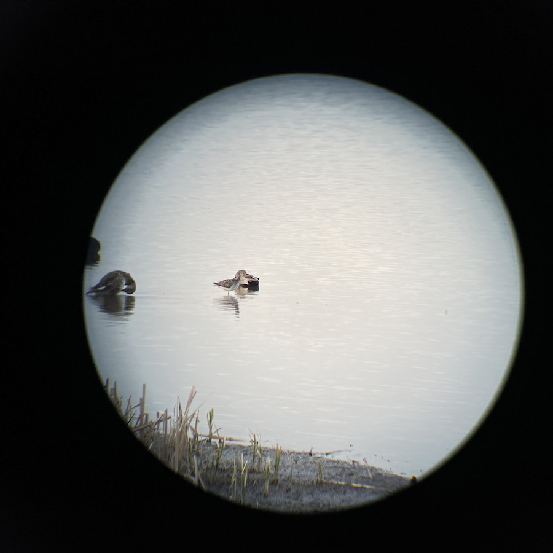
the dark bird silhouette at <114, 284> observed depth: 498 cm
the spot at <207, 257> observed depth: 502 cm
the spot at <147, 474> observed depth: 427 cm
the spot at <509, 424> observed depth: 414 cm
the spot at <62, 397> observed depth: 419 cm
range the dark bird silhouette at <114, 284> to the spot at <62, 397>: 108 cm
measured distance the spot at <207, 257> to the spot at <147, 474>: 166 cm
